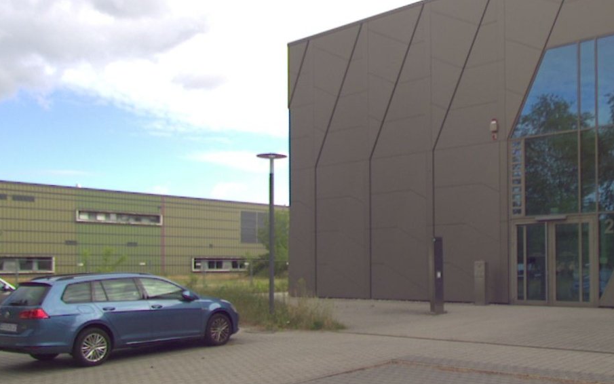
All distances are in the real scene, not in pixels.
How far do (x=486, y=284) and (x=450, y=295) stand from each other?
5.92ft

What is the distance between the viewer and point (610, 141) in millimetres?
42564

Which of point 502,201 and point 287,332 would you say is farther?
point 502,201

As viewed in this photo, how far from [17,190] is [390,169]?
6013 cm

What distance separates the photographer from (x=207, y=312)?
1300 cm

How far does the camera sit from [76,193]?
257 feet

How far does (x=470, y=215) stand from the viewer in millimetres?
20953

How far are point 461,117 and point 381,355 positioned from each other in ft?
40.1

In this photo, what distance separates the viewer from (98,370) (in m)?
10.8

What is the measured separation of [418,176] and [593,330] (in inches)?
402

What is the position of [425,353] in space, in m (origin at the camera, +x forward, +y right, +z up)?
(10.91, 1.97, -2.60)

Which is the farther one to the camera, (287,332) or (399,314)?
(399,314)

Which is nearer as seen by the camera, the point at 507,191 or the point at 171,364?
the point at 171,364

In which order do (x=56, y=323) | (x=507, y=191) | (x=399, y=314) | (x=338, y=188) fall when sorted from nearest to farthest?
(x=56, y=323) < (x=399, y=314) < (x=507, y=191) < (x=338, y=188)

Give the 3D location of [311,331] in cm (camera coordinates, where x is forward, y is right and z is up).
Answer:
(1486, 10, -301)

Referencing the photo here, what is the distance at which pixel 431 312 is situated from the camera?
17588 mm

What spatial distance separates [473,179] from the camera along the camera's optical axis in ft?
68.8

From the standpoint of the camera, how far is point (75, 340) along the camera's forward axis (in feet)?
36.3

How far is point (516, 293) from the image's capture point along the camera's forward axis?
1966cm

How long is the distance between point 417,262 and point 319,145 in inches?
250

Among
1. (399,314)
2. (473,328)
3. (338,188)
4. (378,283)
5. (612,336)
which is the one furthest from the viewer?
(338,188)

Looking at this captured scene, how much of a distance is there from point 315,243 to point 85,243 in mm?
58498

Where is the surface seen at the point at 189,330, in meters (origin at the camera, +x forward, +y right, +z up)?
(12.61, -2.15, -2.50)
